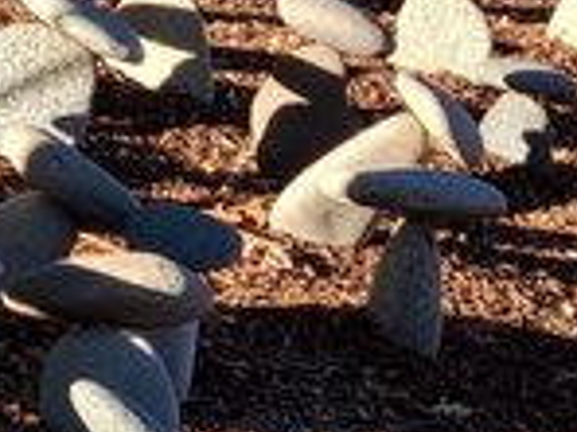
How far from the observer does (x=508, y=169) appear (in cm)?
867

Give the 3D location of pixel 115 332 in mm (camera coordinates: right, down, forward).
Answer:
(-308, 208, 6441)

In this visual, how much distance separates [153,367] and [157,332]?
0.44 metres

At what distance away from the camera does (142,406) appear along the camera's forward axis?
6202 mm

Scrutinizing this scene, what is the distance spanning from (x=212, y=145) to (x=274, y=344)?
1.10m

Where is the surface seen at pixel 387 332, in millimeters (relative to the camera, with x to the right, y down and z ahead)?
(207, 243, 7504)

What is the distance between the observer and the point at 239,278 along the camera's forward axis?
7644 mm

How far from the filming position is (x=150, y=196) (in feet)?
26.3

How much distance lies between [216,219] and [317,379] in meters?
0.38

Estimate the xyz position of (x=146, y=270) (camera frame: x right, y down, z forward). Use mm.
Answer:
(-250, 96, 6361)

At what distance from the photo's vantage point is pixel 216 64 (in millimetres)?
8857

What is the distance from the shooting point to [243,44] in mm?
9058

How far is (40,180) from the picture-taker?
698cm

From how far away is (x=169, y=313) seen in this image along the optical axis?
6339mm

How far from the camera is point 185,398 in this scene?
6896 millimetres
